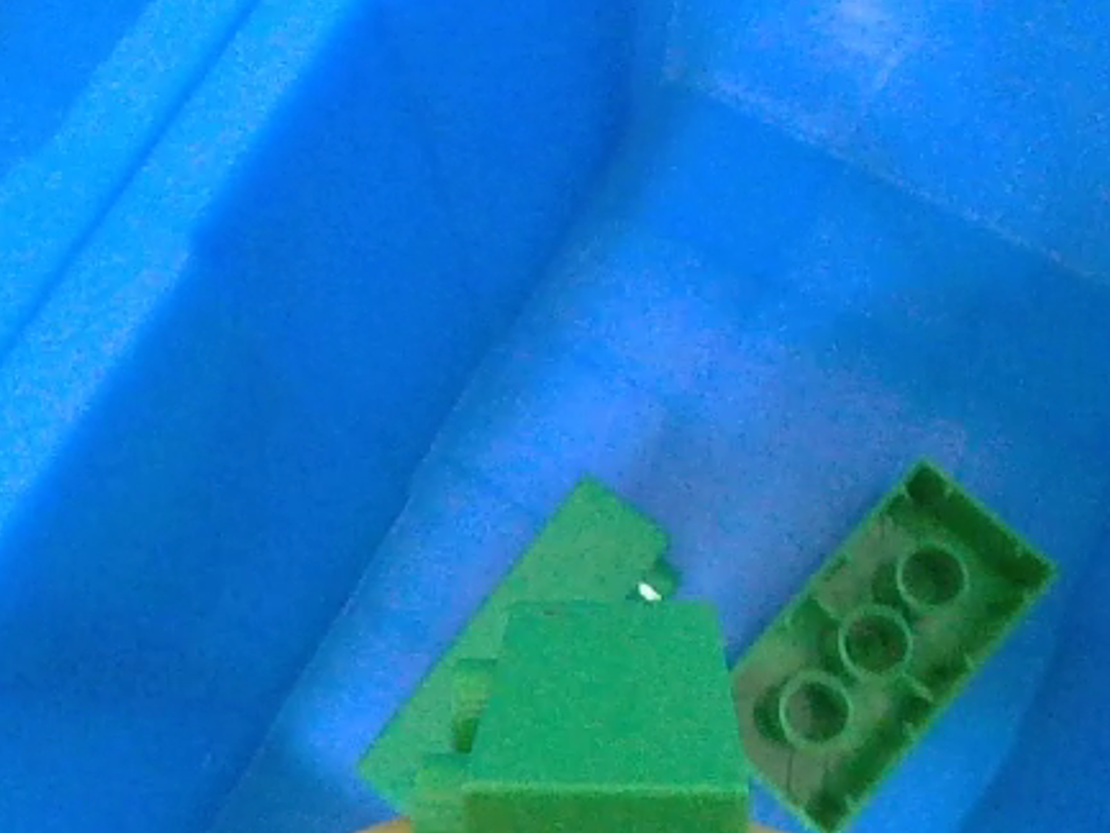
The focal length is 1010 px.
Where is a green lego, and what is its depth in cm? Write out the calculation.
Location: (929, 583)
Edges: (762, 778), (989, 510)
Span in pixels = sqrt((989 - 762)^2 + (778 - 510)^2) = 351 px
Physical span ≈ 6.4 cm
Depth = focal length * physical span / span in pixels = 1010 * 6.4 / 351 = 18.4 cm
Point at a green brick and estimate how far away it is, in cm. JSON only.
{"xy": [606, 793], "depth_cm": 6.8}
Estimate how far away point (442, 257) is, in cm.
16.3
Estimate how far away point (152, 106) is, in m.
0.106
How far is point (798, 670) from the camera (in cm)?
18.8
